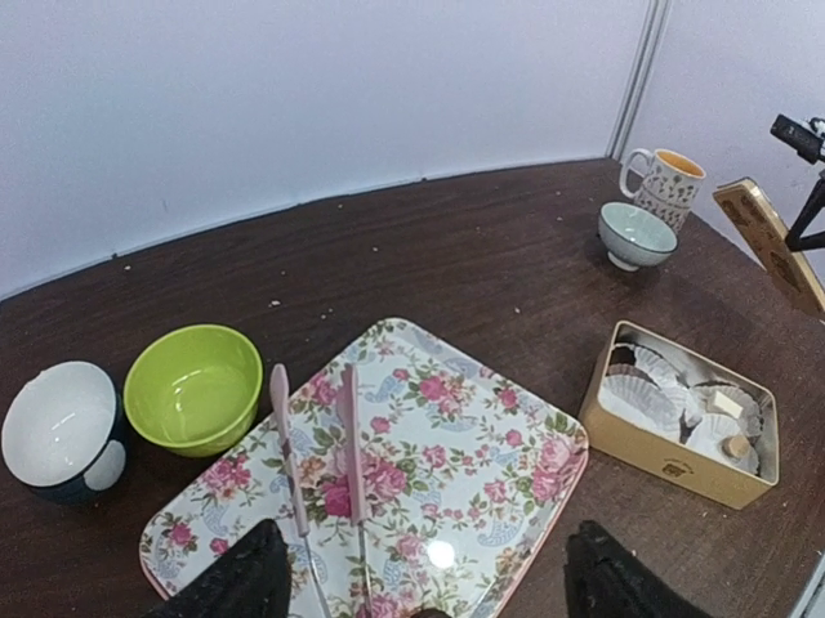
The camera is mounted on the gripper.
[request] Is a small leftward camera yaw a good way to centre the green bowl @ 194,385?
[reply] Yes
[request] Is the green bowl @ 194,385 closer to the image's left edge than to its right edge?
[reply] Yes
